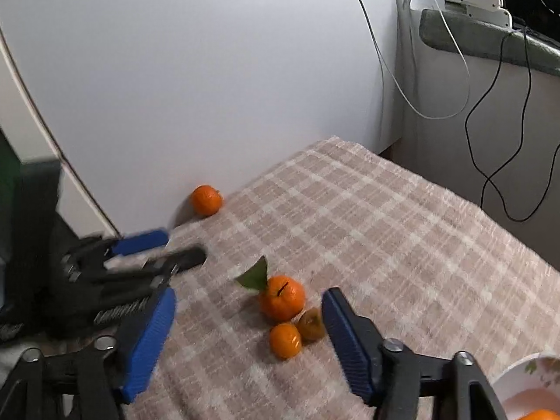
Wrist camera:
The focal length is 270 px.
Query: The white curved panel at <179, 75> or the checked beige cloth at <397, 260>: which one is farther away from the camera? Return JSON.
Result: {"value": "white curved panel"}
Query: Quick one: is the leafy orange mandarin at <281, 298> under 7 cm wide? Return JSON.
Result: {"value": true}
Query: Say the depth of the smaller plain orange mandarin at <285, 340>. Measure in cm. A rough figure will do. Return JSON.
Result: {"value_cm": 19}
